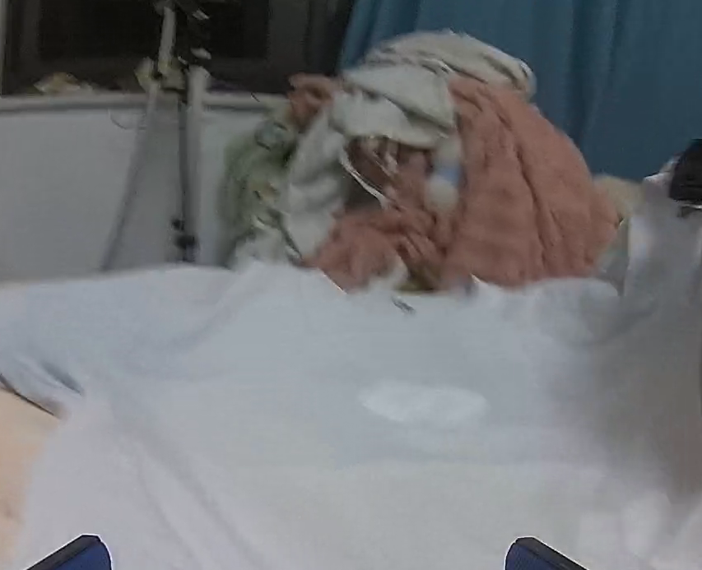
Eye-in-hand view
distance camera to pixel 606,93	171 centimetres
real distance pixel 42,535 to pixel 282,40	169 centimetres
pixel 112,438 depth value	33 centimetres
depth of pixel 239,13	166 centimetres
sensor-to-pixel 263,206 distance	138 centimetres
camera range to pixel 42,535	25 centimetres
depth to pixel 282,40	171 centimetres
